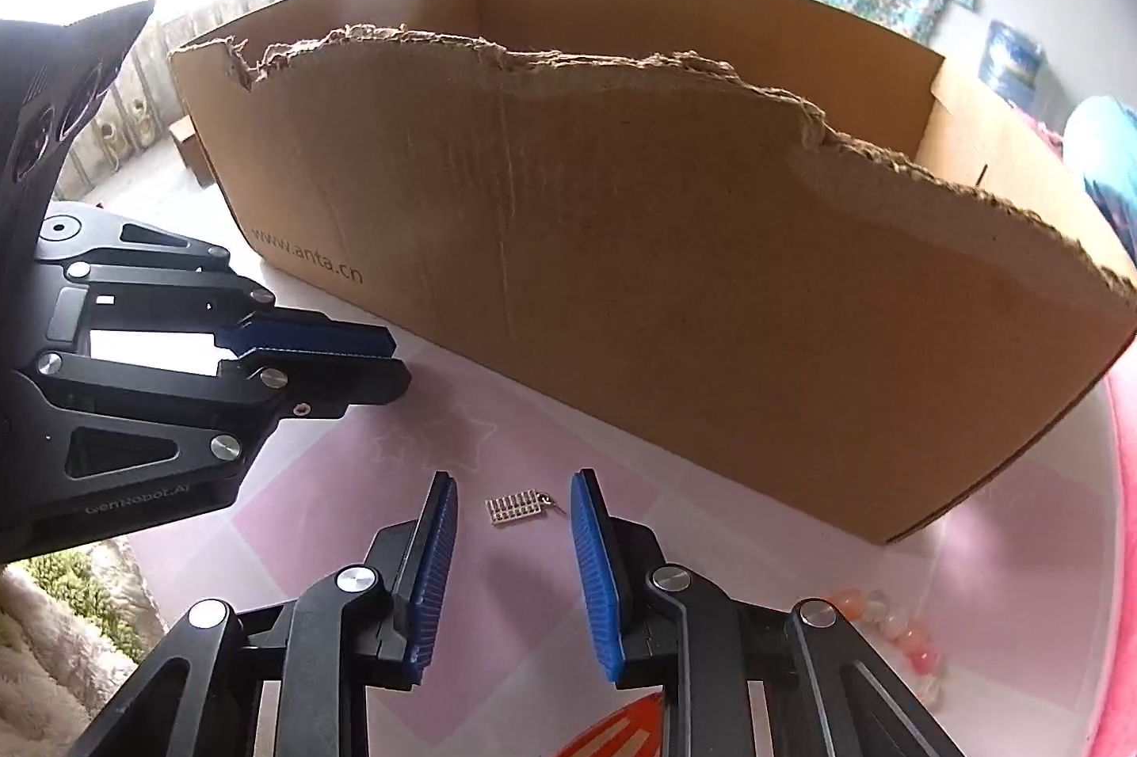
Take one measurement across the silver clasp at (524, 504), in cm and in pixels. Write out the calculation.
Physical size ≈ 1.6 cm
Edge pixels: (488, 514), (552, 498)
Size in the image = √((552 − 488)² + (514 − 498)²) = 66 px
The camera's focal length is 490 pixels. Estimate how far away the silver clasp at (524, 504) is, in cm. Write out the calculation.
Distance from the camera = focal length × physical size / size in the image = 490 × 1.6 / 66 = 11.9 cm
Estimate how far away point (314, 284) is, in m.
0.167
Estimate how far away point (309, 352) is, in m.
0.109
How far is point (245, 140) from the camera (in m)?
0.120
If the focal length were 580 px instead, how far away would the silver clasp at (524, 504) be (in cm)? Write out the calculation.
Distance from the camera = focal length × physical size / size in the image = 580 × 1.6 / 66 = 14.1 cm
